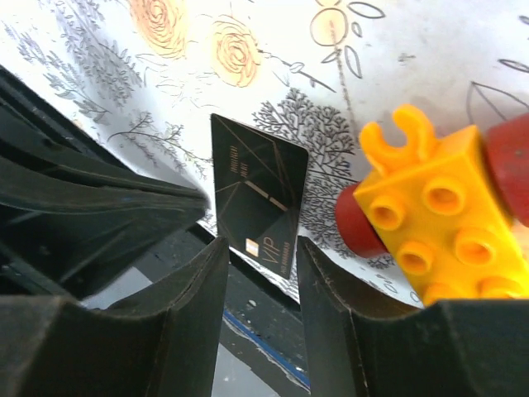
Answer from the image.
1. In a re-render with exponential distance fog, which would show weaker contrast, the yellow brick toy located at (428,198) or the dark credit card located at (259,169)?
the dark credit card
2. To carry the yellow brick toy located at (428,198) over to the dark credit card located at (259,169), should the arm head toward the right side of the frame?
no
3. Suppose the dark credit card located at (259,169) slid a tiny bit right within the picture. Would its on-screen distance from the yellow brick toy located at (428,198) grow?
no
